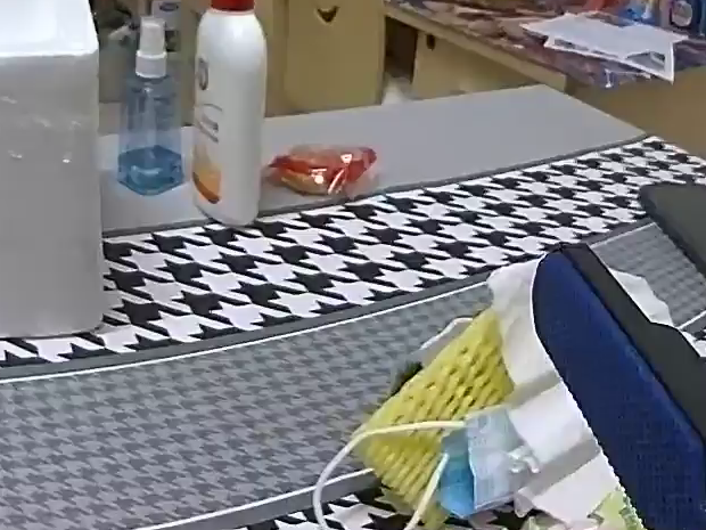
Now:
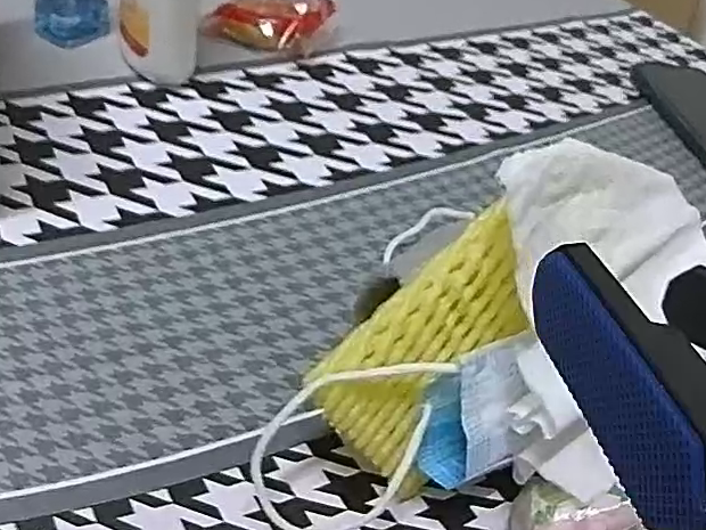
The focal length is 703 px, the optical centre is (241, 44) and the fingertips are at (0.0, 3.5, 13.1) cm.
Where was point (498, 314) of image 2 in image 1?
[497, 387]
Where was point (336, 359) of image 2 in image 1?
[374, 421]
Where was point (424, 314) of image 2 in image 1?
[438, 386]
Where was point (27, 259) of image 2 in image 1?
[129, 363]
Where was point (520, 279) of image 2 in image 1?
[509, 359]
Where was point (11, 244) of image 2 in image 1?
[115, 352]
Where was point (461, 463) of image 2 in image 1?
[470, 497]
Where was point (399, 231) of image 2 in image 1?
[428, 337]
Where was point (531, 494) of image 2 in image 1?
[528, 523]
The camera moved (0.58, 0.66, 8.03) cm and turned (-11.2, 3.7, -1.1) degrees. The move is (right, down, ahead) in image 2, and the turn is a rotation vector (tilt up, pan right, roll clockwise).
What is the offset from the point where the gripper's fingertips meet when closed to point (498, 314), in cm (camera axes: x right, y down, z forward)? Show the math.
Match in image 1: (497, 387)
Lens distortion: too large to triangulate
Depth by eye: about 17.9 cm
Right of the camera: about 7.3 cm
Down from the camera: about 7.6 cm
From the fingertips = (right, down, depth) - fingertips = (7.3, 7.6, 17.9) - (0.0, 3.5, 13.1) = (7.3, 4.1, 4.8) cm
Would the fingertips close on that exact spot? no
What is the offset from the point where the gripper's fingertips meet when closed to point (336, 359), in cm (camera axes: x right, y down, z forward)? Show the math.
Match in image 1: (374, 421)
Lens distortion: too large to triangulate
Depth by eye: about 18.1 cm
Right of the camera: about 2.6 cm
Down from the camera: about 8.8 cm
From the fingertips = (right, down, depth) - fingertips = (2.6, 8.8, 18.1) - (0.0, 3.5, 13.1) = (2.6, 5.3, 5.0) cm
Would the fingertips close on that exact spot? no
